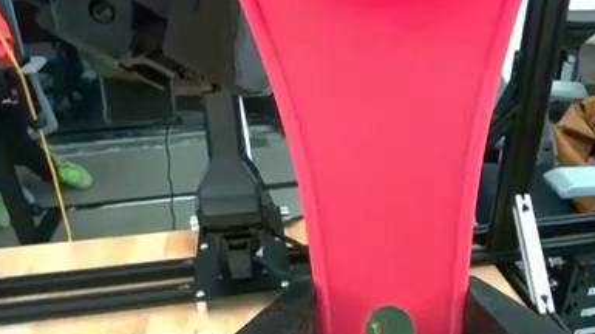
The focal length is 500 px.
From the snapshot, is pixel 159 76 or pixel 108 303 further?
pixel 108 303

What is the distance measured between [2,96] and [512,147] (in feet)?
6.516

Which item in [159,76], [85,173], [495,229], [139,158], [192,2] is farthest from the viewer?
[139,158]

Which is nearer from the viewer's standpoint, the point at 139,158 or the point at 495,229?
the point at 495,229

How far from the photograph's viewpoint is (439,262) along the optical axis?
90mm

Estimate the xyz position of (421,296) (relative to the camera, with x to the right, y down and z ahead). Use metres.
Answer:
(0.024, 0.025, 0.093)

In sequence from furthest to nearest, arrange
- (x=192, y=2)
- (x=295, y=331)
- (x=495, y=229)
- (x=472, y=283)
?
(x=495, y=229) → (x=192, y=2) → (x=472, y=283) → (x=295, y=331)

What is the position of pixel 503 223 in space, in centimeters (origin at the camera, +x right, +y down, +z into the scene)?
(28.1, 7.7, 65.9)

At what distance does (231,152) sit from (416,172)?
0.509 meters

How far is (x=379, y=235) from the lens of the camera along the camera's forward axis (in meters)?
0.090

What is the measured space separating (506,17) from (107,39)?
13.1 centimetres

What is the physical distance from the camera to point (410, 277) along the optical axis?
0.092m

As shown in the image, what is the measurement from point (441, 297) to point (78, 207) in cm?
256.1

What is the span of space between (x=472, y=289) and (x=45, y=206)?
8.400ft

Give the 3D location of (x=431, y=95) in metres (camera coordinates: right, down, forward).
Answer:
(0.022, -0.011, 0.080)

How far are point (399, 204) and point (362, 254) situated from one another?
1.2cm

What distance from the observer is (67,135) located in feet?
10.027

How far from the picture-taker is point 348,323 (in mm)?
97

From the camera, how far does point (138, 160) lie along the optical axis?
2.887 metres

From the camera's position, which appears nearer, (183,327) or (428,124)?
(428,124)

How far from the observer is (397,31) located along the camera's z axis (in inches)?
3.06

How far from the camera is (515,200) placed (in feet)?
2.095

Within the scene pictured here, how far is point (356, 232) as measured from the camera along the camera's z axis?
90 millimetres
